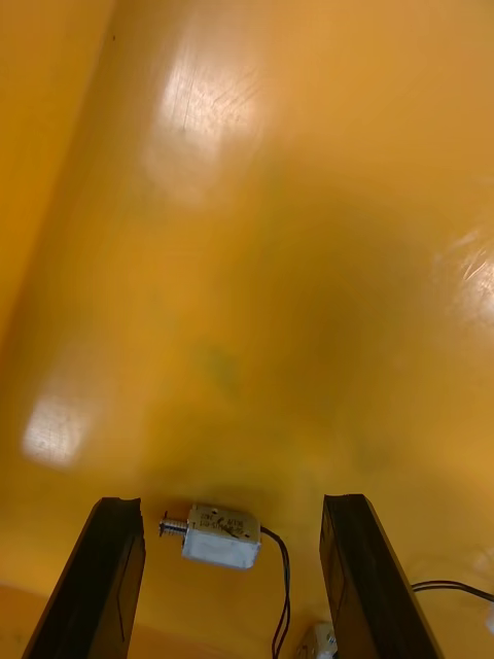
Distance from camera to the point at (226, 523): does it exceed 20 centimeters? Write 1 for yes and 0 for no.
0
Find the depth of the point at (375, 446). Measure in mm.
Close to 115 millimeters.
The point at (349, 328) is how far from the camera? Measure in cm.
It's 10 centimeters away.
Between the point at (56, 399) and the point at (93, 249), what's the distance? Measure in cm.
approx 4 centimeters
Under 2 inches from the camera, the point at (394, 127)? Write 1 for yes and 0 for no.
0
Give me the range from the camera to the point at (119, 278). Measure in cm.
Roughly 10 centimeters from the viewpoint.
